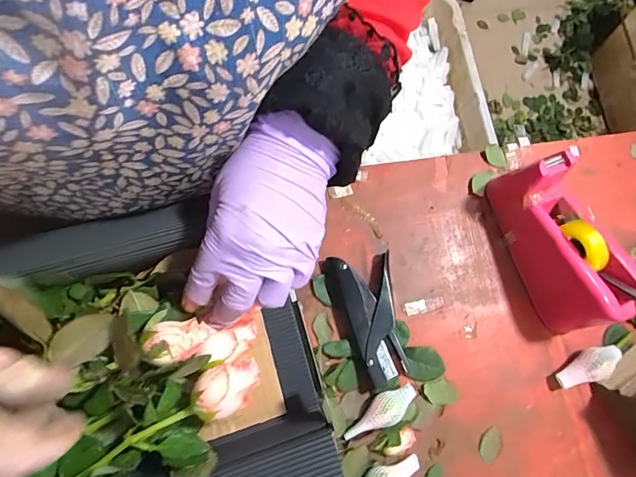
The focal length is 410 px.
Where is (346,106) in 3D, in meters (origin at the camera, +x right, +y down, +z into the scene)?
(0.019, -0.084, 0.264)

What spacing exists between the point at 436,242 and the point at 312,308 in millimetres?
174

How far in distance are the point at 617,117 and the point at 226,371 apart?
1630 mm

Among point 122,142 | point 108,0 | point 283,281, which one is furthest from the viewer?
point 283,281

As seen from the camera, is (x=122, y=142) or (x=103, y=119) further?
(x=122, y=142)

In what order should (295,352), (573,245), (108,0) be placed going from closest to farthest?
(108,0)
(295,352)
(573,245)

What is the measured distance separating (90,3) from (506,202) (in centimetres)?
46.6

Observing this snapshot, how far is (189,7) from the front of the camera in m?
0.18

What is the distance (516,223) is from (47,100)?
466 mm

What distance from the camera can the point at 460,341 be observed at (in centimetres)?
47.9

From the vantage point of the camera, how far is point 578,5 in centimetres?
153.9

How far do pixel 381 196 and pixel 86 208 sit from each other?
32.4 centimetres

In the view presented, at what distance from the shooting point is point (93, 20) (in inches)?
6.24

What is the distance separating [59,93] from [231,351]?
203 mm

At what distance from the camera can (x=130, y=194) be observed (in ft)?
1.00

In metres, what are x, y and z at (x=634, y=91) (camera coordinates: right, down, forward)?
(1.056, -0.489, 1.288)

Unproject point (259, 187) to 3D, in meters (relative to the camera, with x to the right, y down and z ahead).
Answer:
(-0.037, -0.033, 0.268)

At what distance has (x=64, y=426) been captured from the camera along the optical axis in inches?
9.18

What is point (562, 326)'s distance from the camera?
0.47m

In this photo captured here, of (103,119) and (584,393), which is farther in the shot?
(584,393)

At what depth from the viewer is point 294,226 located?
0.911ft

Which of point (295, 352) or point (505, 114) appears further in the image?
point (505, 114)

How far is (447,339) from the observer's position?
1.571 feet
